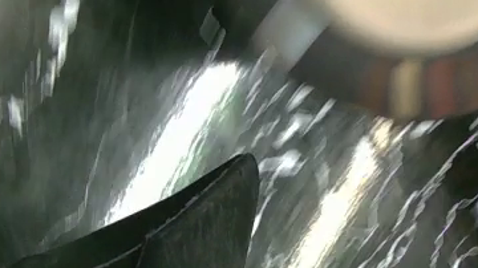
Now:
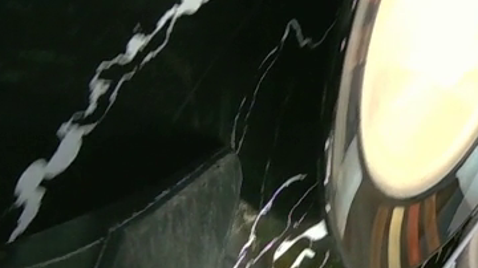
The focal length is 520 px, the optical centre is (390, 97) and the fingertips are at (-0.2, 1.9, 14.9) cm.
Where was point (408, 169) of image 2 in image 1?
[418, 27]
